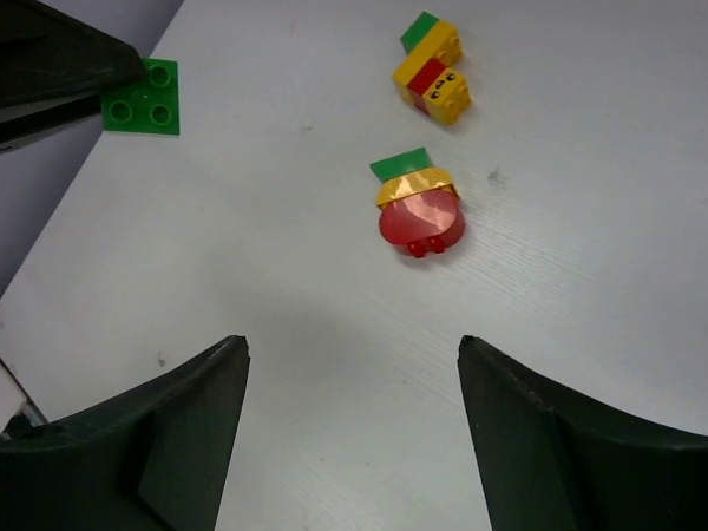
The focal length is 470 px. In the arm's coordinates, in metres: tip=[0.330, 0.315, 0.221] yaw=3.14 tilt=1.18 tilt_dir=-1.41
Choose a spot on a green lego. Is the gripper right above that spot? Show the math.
Green lego: at (144, 106)
Where the gripper would land: (466, 387)
Error right in the image ≈ -0.089 m
Error up in the image ≈ 0.107 m
Image right, in the arm's axes = (cos(yaw), sin(yaw)) = (cos(3.14), sin(3.14)) = (-1.000, 0.002)
Image up, in the arm's axes = (-sin(yaw), cos(yaw)) = (-0.002, -1.000)
Move = error right × image right + error up × image up = -0.089 × (-1.000, 0.002) + 0.107 × (-0.002, -1.000) = (0.089, -0.107) m
Target = tip + move = (0.330, 0.315) + (0.089, -0.107) = (0.419, 0.208) m
Distance to move = √(0.089² + (-0.107)²) = 0.139 m
Lined up (within 0.02 m)? 0.139 ≥ 0.02, so no
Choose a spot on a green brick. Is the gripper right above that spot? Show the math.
Green brick: at (417, 159)
Where the gripper would land: (466, 387)
Error right in the image ≈ -0.019 m
Error up in the image ≈ 0.175 m
Image right, in the arm's axes = (cos(yaw), sin(yaw)) = (cos(3.14), sin(3.14)) = (-1.000, 0.002)
Image up, in the arm's axes = (-sin(yaw), cos(yaw)) = (-0.002, -1.000)
Move = error right × image right + error up × image up = -0.019 × (-1.000, 0.002) + 0.175 × (-0.002, -1.000) = (0.019, -0.175) m
Target = tip + move = (0.330, 0.315) + (0.019, -0.175) = (0.349, 0.140) m
Distance to move = √(0.019² + (-0.175)²) = 0.176 m
Lined up (within 0.02 m)? 0.176 ≥ 0.02, so no
